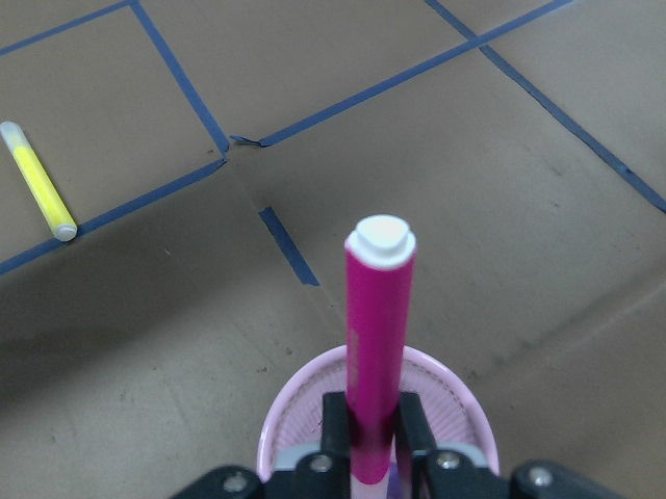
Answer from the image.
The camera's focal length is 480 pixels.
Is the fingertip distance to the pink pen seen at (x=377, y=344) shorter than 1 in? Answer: Nope.
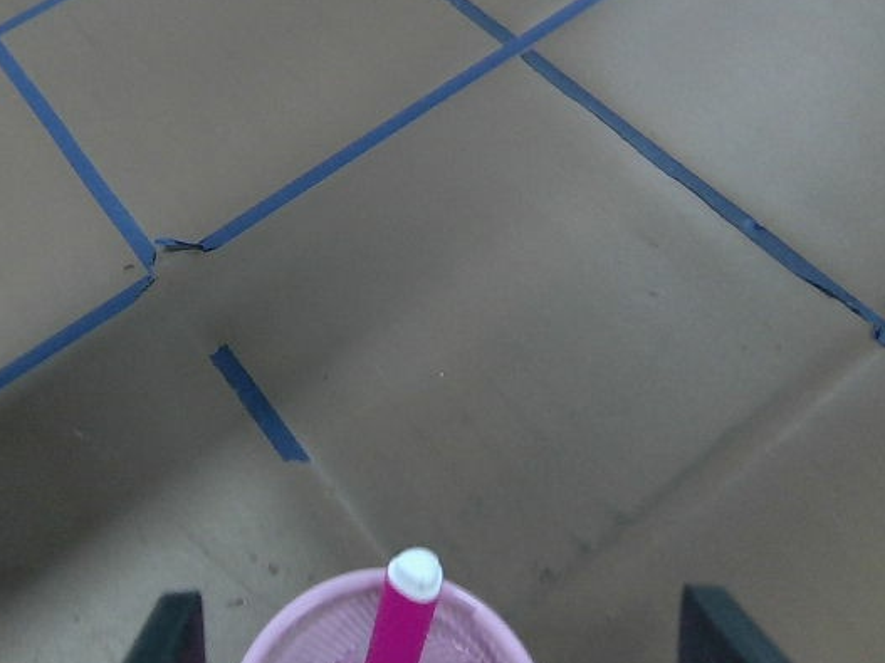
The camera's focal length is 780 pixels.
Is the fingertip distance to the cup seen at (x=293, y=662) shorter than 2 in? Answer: Nope.
